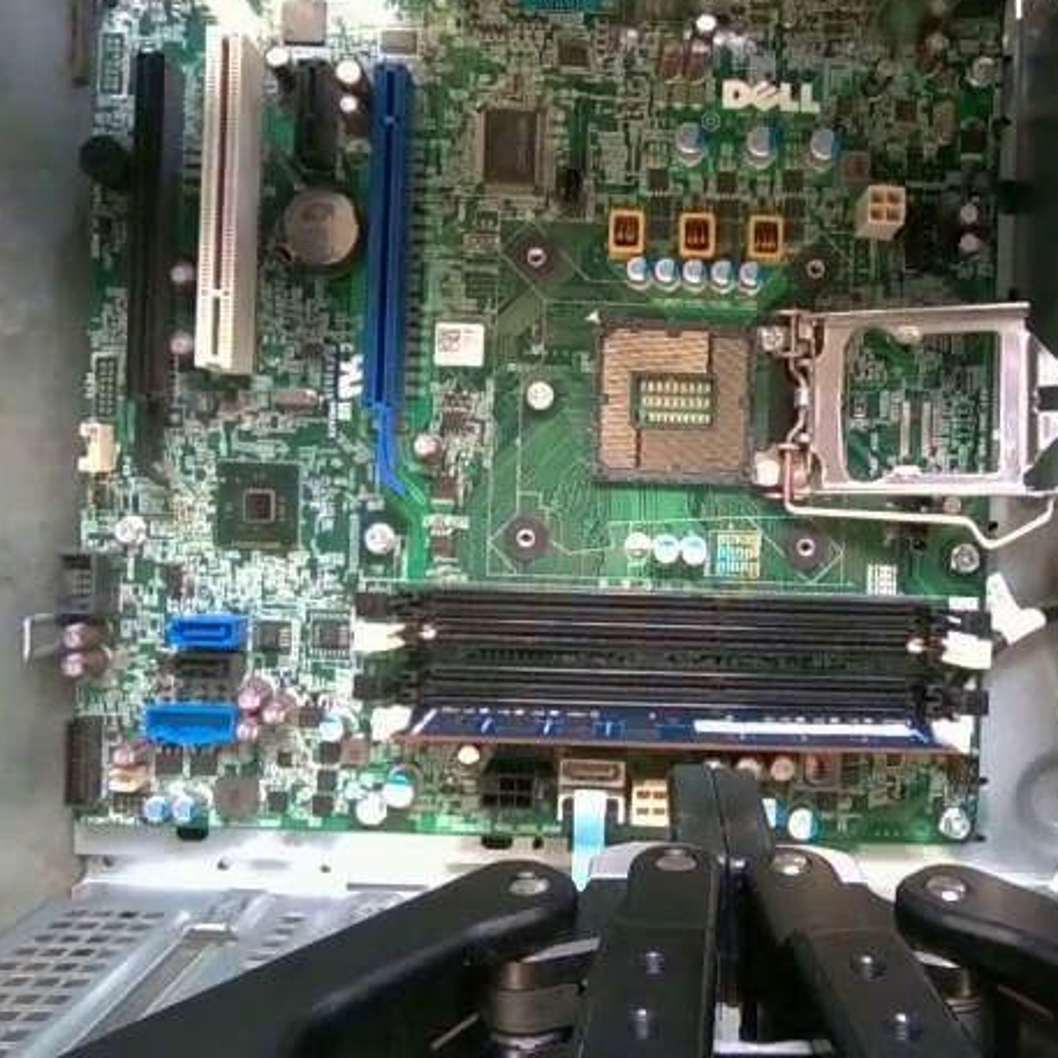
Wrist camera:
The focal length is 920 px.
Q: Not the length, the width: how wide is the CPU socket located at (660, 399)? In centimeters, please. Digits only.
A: 4
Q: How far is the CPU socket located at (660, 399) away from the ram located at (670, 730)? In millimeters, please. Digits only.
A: 86
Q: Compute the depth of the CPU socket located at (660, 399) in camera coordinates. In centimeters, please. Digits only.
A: 25
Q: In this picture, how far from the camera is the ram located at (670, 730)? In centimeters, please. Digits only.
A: 23
